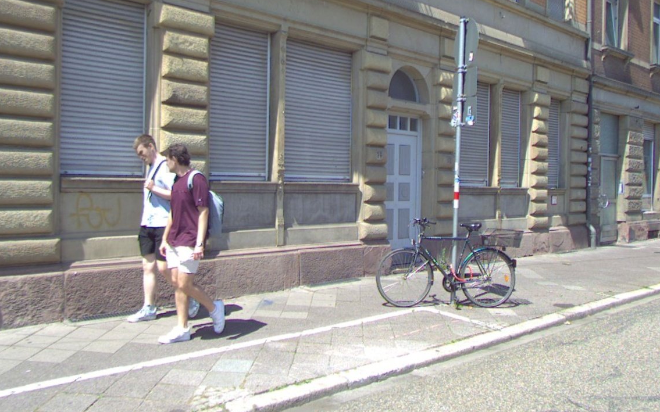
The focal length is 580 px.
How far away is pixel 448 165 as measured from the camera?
33.8 feet

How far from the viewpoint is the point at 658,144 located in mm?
17778

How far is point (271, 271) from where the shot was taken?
7.57 meters

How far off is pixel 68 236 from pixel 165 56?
2196 mm

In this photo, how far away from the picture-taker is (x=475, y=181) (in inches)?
450

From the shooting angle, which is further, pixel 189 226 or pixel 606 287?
pixel 606 287

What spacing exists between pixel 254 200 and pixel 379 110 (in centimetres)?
263

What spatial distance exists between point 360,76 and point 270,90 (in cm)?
166

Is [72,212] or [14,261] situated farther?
[72,212]

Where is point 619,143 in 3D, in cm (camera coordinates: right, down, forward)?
(778, -165, 1599)

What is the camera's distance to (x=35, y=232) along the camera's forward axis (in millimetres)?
5611

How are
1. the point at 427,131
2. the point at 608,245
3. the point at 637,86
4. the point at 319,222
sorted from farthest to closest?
the point at 637,86, the point at 608,245, the point at 427,131, the point at 319,222

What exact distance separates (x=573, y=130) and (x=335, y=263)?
7.96m

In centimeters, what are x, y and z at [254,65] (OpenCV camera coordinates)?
(-102, -183, 770)

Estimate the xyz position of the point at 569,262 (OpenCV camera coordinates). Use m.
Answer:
(4.51, 1.02, 11.23)

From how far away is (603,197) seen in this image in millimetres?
15230

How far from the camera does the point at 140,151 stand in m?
5.81

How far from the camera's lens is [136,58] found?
653cm

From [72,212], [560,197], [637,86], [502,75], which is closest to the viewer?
[72,212]

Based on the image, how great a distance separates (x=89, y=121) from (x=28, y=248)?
1.51 meters

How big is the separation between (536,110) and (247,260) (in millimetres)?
7813

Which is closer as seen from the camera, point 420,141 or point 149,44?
point 149,44

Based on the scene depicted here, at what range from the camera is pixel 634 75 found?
1594 cm
